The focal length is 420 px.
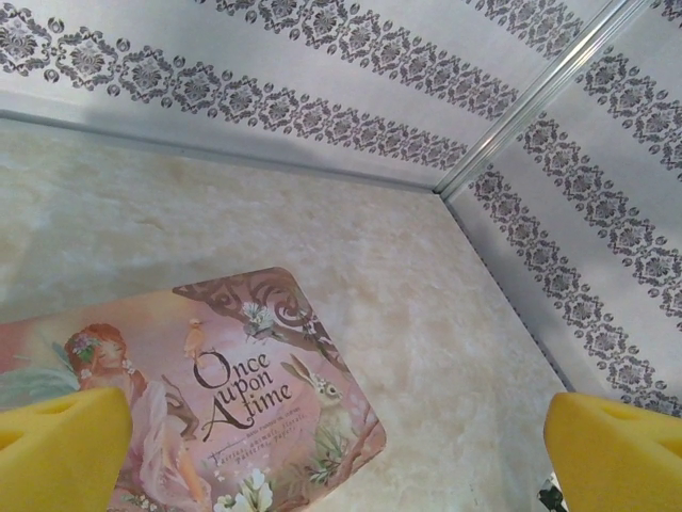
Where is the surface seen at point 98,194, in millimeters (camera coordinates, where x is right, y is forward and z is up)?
(-244, 432, 67)

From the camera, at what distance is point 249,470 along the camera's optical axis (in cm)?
26.2

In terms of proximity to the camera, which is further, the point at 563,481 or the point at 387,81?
the point at 387,81

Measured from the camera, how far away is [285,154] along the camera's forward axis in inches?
26.06

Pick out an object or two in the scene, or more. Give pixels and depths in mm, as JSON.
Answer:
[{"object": "box lid", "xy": [213, 395], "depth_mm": 280}]

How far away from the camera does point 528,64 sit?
71.7 centimetres

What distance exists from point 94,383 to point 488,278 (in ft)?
2.22

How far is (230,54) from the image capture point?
1.645ft

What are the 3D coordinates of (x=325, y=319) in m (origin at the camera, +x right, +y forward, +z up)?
(-0.010, 0.495, -0.070)

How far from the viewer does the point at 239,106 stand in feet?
1.84

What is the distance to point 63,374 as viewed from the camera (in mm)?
239

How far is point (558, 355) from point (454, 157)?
43.0 centimetres

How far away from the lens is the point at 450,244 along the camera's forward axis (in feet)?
2.53

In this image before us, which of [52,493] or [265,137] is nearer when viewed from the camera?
[52,493]

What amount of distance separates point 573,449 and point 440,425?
439mm

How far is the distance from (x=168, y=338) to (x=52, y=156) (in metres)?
0.28

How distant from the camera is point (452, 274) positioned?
710 mm

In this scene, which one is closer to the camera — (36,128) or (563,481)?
(563,481)
